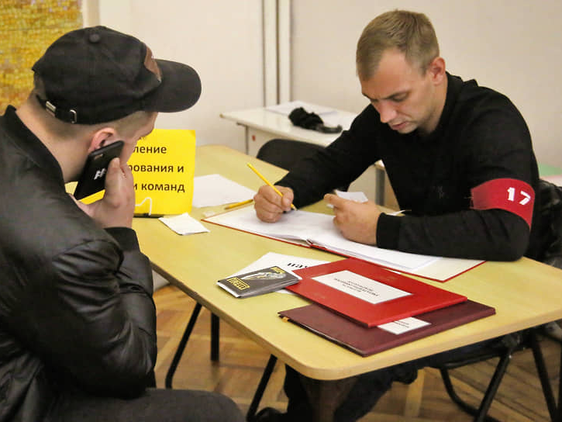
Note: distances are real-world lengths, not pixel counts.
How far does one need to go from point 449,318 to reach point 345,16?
2.84 meters

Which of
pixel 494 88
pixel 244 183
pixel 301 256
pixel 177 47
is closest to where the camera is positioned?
pixel 301 256

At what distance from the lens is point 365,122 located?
2.28 metres

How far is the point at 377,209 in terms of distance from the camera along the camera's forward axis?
1.84 meters

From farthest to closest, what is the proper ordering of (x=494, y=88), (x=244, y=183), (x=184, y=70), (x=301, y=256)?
(x=494, y=88)
(x=244, y=183)
(x=301, y=256)
(x=184, y=70)

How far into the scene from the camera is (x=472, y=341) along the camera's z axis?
1.35 m

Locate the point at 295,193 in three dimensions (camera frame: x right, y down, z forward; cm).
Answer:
(5, -5, 216)

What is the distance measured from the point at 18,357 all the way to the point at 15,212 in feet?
0.88

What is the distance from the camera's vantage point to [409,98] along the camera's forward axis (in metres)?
1.90

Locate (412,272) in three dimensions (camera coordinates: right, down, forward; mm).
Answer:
(310, 146, 1642)

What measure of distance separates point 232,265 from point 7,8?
211 centimetres

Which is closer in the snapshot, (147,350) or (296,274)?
(147,350)

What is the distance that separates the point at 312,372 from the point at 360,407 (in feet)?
1.77

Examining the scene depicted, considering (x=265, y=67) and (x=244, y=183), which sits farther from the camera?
(x=265, y=67)

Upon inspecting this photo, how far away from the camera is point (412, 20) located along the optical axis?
1888mm

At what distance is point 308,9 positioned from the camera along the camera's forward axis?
4.17 m

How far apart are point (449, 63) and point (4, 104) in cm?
214

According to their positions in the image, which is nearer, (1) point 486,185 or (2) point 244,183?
(1) point 486,185

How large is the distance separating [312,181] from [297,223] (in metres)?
0.25

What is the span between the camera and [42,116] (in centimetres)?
126

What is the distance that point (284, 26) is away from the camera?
423 centimetres

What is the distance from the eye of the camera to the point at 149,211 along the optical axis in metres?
2.12

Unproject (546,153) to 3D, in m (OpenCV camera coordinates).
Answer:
(1.14, -0.25, 2.99)
